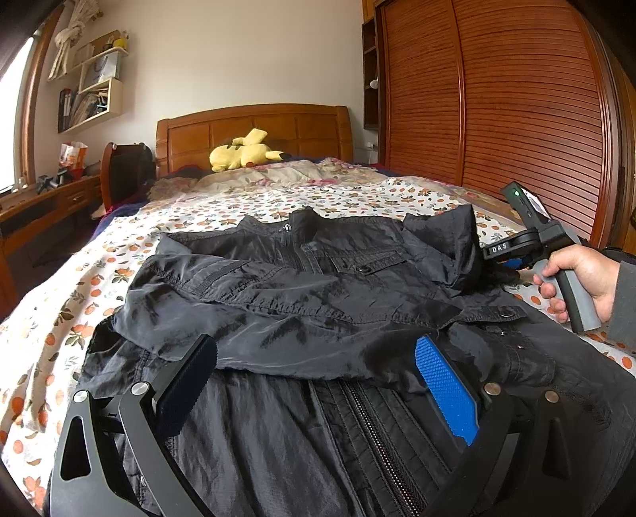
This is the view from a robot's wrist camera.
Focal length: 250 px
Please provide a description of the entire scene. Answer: A dark jacket lies spread across a bed with patterned bedding in a bedroom, with the gripper's jaws visible in the foreground. A hand at the right holds a grey and black handheld device, while a yellow plush toy rests near the wooden headboard. A desk and wall shelves stand to the left, and a large wooden wardrobe with slatted doors stands to the right.
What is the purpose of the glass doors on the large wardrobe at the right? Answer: The doors are slatted wood, not glass.
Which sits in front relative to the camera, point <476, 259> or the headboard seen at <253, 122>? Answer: point <476, 259>
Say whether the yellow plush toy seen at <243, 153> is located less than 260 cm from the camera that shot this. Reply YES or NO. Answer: YES
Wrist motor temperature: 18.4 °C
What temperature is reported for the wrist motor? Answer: The reported wrist motor temperature is 18.4 °C.
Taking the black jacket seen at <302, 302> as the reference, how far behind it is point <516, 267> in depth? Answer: 4.1 cm
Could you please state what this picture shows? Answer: The picture shows a bedroom in which a dark jacket is laid out on a bed in front of a gripper, while a person's hand holds a handheld device at the right.
